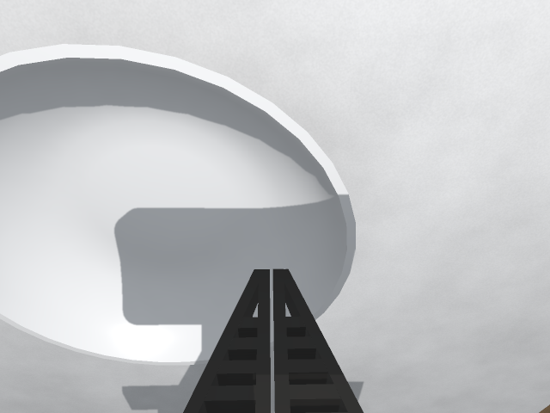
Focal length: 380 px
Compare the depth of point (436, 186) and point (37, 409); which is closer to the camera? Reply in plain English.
The closer one is point (436, 186).

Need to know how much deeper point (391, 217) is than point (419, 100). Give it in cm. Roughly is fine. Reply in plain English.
Close to 3 cm.

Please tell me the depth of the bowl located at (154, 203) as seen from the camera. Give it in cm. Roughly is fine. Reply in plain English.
Approximately 15 cm.

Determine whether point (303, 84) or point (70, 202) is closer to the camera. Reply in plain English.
Point (303, 84) sits closer.

